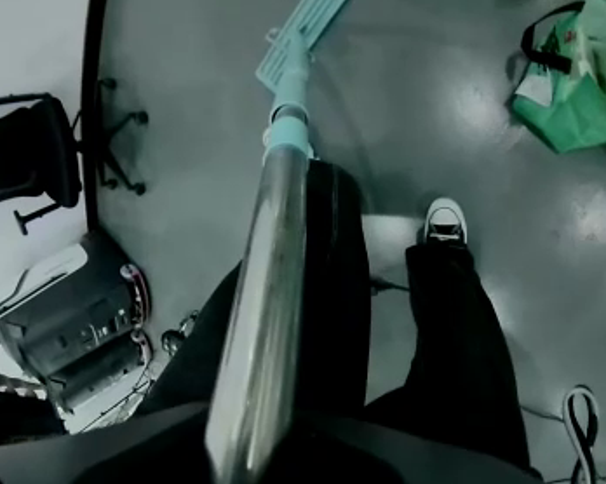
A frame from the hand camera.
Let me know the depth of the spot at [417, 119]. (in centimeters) The camera is 64.8 cm from the spot at [417, 119].
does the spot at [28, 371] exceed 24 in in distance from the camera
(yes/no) yes
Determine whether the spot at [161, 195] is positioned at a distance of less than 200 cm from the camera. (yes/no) yes
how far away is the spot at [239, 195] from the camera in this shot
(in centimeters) Its depth is about 100.5 cm.
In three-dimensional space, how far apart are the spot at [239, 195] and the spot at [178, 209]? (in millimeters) 426 mm or so.
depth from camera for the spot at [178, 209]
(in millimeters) Estimated at 1215 mm.
